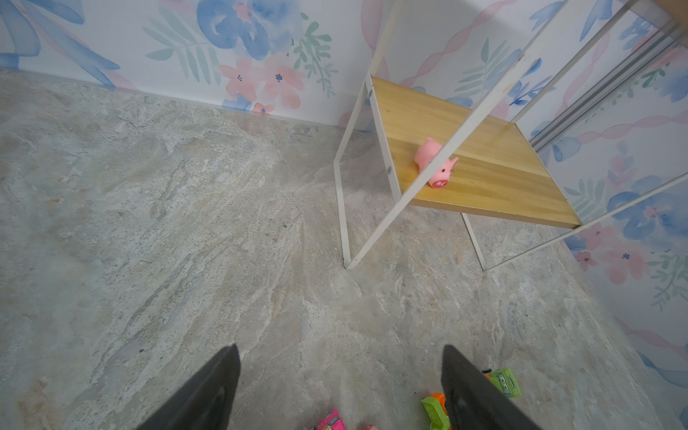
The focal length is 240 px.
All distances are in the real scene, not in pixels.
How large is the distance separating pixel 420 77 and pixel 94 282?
23.34 inches

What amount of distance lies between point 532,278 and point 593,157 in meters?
0.38

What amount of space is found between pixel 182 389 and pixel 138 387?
0.762ft

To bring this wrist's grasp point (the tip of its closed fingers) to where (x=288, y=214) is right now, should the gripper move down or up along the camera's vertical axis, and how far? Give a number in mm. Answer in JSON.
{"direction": "up", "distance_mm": 59}

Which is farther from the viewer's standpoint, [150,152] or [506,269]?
[506,269]

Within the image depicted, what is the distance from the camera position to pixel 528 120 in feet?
2.15

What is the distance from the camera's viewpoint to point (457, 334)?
1.205 ft

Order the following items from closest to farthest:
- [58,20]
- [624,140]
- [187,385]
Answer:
[187,385]
[58,20]
[624,140]

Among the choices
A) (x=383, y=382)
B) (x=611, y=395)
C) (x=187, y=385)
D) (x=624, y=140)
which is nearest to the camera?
(x=187, y=385)

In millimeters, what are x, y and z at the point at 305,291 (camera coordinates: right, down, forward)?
(-44, 89, 321)

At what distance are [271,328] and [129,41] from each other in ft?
1.44

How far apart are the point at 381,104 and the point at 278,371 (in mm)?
320

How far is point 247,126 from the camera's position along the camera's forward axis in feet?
1.42

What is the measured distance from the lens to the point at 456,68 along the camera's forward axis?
1.622 ft

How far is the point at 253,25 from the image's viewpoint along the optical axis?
370mm

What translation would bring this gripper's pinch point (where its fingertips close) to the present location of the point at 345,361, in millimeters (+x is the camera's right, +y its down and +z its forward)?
(10, 111, 202)

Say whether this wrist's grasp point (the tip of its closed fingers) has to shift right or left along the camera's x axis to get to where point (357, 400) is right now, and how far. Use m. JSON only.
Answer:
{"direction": "right", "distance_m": 0.023}

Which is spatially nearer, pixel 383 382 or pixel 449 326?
pixel 383 382

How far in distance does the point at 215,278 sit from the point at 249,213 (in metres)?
0.10

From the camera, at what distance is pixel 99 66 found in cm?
37.3

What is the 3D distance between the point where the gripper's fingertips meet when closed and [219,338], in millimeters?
226

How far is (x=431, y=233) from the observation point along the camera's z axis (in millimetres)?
456

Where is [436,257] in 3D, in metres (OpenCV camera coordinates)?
(0.175, 0.063, 0.430)

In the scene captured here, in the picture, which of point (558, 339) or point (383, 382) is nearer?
point (383, 382)

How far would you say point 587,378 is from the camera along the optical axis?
1.350 feet

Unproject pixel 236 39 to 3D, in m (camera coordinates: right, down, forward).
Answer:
(-0.162, -0.267, 0.381)

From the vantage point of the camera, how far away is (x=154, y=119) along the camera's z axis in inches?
14.74
